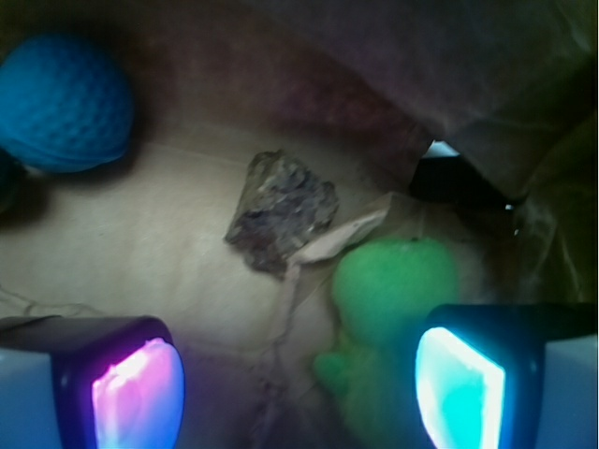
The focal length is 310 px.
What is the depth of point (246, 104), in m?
0.111
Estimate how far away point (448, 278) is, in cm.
8.1
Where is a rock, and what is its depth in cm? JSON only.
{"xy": [287, 206], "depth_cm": 8.8}
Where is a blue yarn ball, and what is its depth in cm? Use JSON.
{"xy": [65, 94], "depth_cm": 7.7}
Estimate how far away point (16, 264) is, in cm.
9.6
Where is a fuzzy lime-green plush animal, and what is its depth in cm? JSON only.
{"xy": [389, 281], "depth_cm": 7.8}
